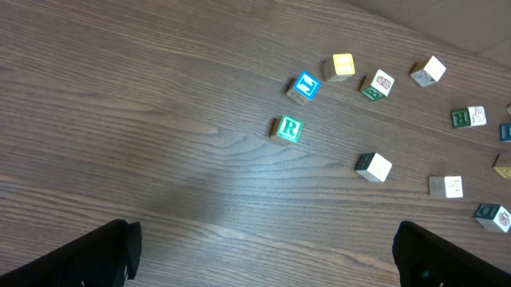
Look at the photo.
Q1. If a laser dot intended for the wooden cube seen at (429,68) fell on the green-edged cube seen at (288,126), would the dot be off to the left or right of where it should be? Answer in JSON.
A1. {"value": "left"}

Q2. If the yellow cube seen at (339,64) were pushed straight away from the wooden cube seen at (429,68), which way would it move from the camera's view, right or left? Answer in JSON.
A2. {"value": "left"}

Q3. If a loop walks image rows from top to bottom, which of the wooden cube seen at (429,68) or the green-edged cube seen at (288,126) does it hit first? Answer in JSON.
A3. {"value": "the wooden cube"}

